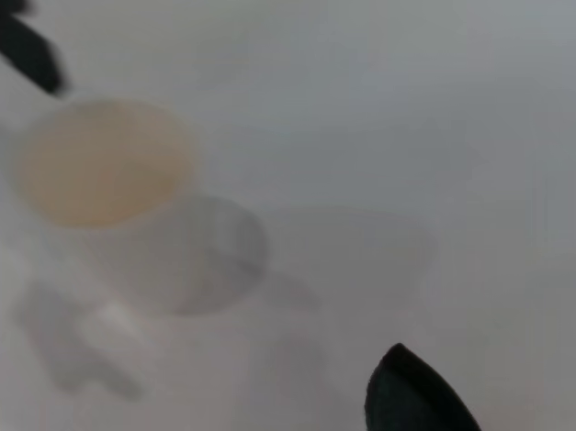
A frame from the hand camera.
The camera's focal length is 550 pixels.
Operator: What distance is the cup at [102, 163] from the camera at?
Robot: 34.7 centimeters
Operator: What distance is the surface at [115, 49] from the camera at?
Robot: 41.9 centimeters
Operator: What distance is the surface at [194, 107] from the camera at?
Robot: 37.8 centimeters
